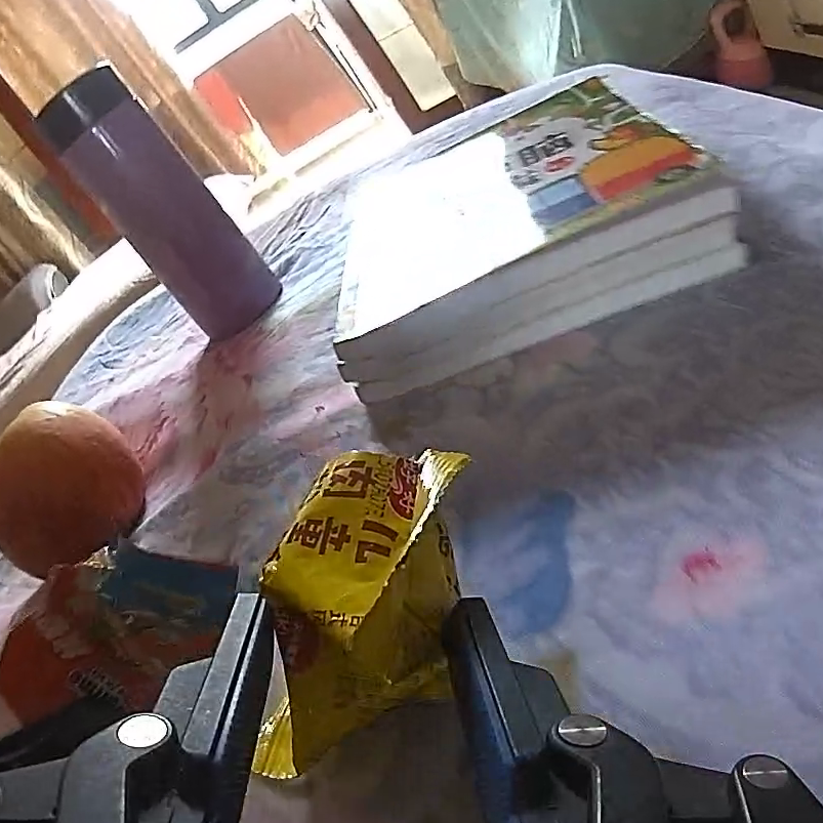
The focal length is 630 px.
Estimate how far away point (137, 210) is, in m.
0.33
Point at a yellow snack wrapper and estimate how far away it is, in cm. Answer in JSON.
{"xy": [366, 577], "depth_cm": 11.6}
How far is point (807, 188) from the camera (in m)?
0.16
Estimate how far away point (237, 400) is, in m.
0.28
